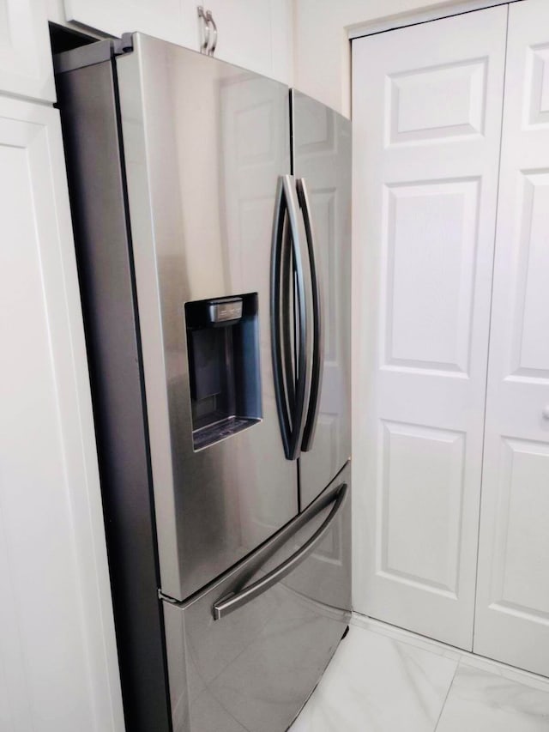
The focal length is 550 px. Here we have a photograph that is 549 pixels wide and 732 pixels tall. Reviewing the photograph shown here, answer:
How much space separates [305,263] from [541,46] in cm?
85

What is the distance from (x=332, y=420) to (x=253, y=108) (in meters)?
0.88

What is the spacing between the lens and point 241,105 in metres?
1.10

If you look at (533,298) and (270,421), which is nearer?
(270,421)

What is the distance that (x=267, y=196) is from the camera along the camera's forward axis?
3.95 feet

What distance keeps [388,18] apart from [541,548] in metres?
1.60

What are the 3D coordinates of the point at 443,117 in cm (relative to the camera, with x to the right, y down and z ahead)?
(48, -70, 155)

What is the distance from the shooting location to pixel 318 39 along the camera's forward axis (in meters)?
1.62

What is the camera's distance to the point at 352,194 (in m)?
1.70

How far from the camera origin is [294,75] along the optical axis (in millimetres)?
1685

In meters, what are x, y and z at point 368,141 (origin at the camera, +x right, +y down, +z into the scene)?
(0.28, -0.68, 1.66)

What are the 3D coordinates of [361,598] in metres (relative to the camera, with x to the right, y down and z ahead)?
(0.32, 0.86, 2.03)

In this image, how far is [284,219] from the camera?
4.09 feet

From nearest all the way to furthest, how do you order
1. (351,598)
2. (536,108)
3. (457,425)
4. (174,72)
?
1. (174,72)
2. (536,108)
3. (457,425)
4. (351,598)

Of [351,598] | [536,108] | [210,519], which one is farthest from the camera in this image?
[351,598]

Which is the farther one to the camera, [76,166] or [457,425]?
[457,425]

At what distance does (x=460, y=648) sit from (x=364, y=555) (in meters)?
0.43

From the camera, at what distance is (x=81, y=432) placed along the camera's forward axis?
3.53 ft

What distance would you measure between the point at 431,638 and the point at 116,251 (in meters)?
1.69

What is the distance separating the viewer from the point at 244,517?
4.14ft

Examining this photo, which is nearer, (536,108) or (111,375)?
(111,375)

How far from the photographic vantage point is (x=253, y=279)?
1.19 metres

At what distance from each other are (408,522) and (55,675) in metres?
1.18
